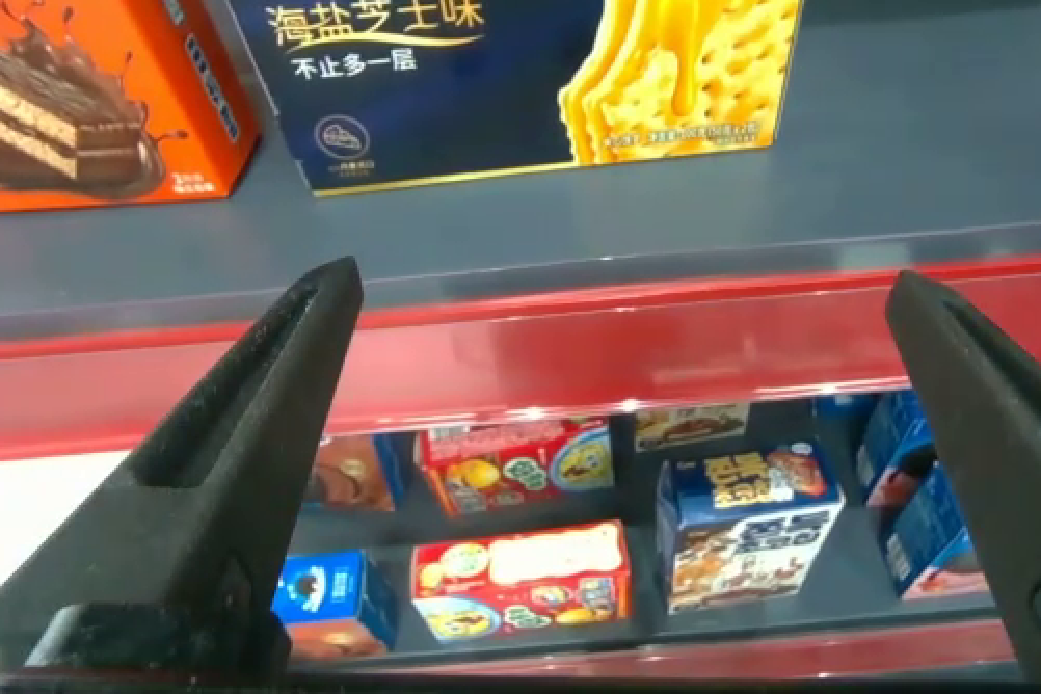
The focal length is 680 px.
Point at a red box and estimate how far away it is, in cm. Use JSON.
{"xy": [512, 582], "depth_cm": 44.5}
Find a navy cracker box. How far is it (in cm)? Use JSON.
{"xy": [474, 61], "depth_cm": 19.4}
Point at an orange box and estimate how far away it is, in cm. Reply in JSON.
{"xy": [77, 109], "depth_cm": 20.1}
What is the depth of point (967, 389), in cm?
9.9
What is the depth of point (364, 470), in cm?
53.3
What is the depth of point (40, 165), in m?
0.21
